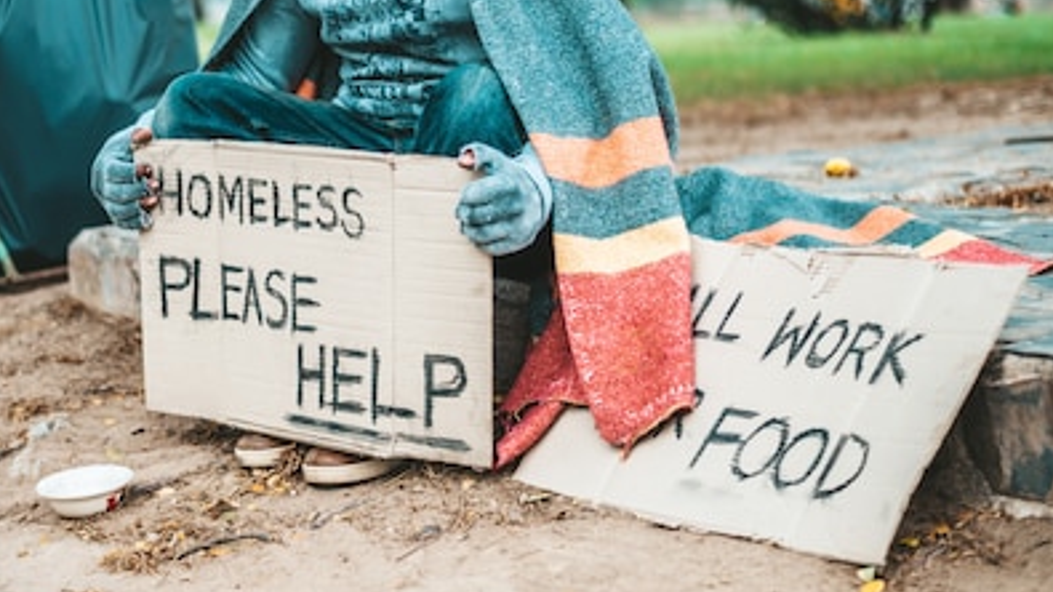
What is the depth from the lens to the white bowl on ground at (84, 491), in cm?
239.5
